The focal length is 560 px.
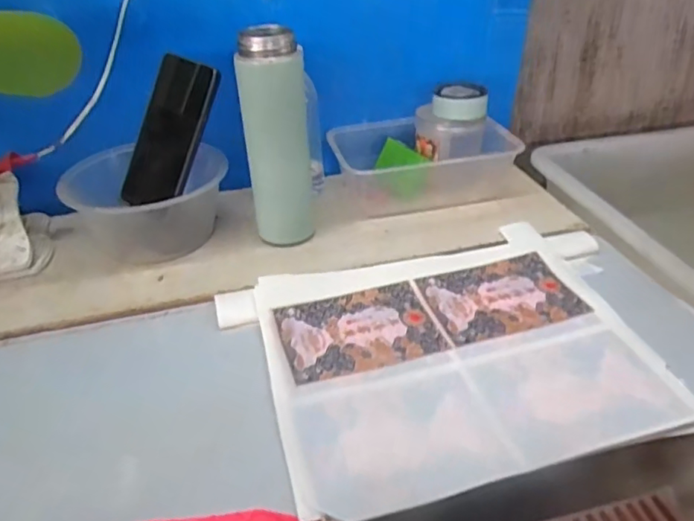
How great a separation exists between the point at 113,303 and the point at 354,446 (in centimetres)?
28.0

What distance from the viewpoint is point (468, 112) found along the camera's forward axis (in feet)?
2.138

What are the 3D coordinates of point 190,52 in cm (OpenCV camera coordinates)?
(-17.2, -22.9, 61.7)

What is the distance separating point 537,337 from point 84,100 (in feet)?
1.688

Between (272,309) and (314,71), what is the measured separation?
309mm

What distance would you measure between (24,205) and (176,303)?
25.7 centimetres

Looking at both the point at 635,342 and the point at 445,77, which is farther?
the point at 445,77

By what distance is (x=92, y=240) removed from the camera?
60.7 cm

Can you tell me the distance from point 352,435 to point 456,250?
0.258 metres

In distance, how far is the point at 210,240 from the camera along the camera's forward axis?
62.4cm

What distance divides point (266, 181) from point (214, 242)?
10.3 centimetres

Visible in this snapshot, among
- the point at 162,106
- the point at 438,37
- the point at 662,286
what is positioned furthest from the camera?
the point at 438,37

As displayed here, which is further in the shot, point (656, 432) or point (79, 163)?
point (79, 163)

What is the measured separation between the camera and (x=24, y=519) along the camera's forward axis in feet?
1.966

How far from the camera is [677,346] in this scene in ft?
1.569

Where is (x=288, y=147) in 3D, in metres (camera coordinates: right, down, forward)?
(-0.058, -0.113, 0.561)

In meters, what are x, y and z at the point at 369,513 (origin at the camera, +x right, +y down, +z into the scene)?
(0.014, 0.159, 0.351)

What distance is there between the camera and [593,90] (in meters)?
0.792

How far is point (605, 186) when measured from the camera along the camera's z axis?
0.806 m

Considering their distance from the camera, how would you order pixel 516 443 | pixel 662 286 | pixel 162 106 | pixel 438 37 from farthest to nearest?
pixel 438 37
pixel 162 106
pixel 662 286
pixel 516 443

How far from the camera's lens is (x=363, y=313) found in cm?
51.1

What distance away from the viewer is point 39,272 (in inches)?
22.57

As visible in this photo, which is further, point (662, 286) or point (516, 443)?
point (662, 286)
